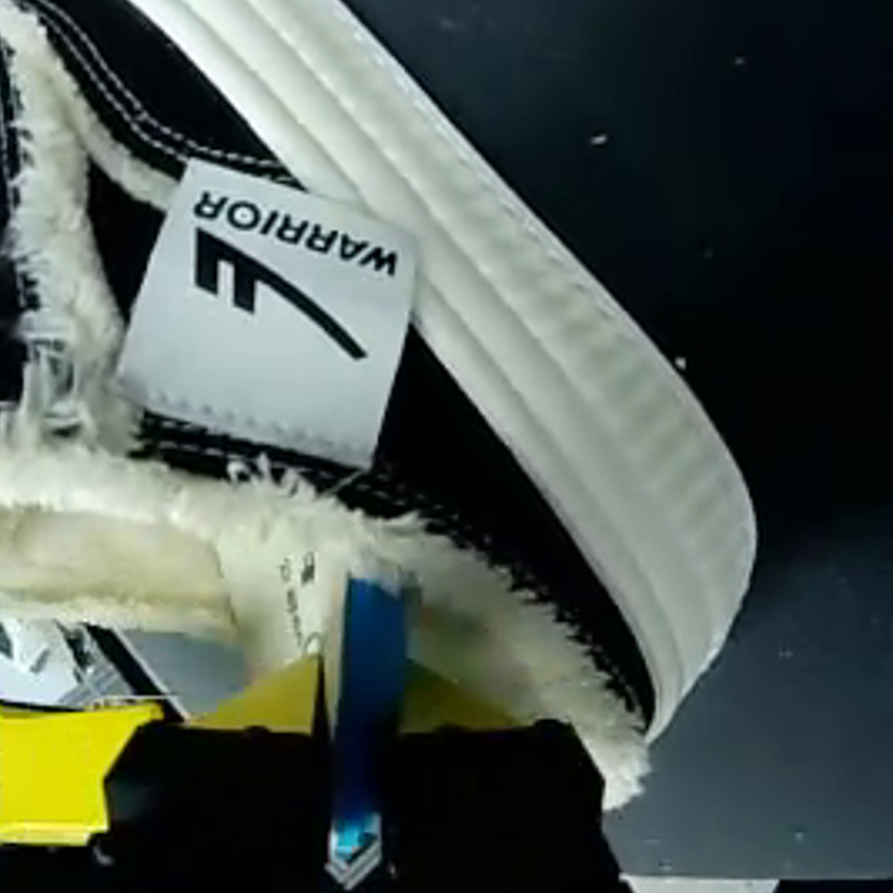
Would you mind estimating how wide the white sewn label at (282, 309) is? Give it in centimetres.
3.5 centimetres.
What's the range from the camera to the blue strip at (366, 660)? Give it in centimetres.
9.4 centimetres.
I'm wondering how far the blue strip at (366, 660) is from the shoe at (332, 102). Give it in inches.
3.3 inches.
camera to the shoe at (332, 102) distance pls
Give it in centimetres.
10.5 centimetres.
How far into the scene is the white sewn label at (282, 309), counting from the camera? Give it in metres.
0.091 metres.
